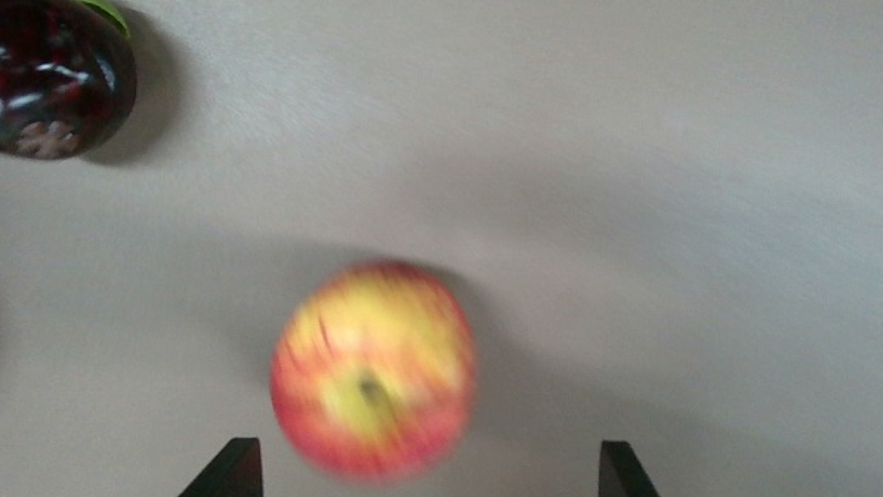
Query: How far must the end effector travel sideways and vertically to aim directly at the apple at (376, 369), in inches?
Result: 0.7 inches left / 1.0 inches up.
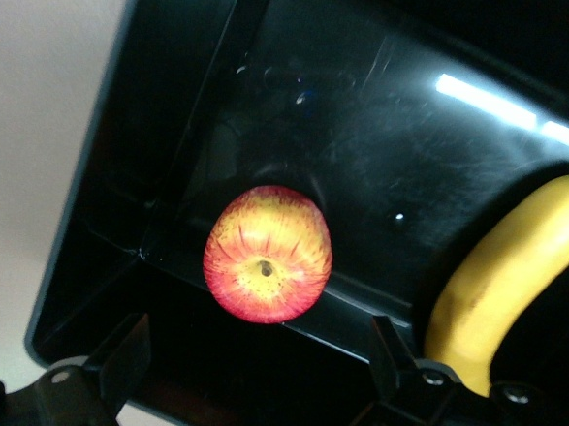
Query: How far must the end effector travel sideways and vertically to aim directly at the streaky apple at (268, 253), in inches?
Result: 0.1 inches right / 1.3 inches up.
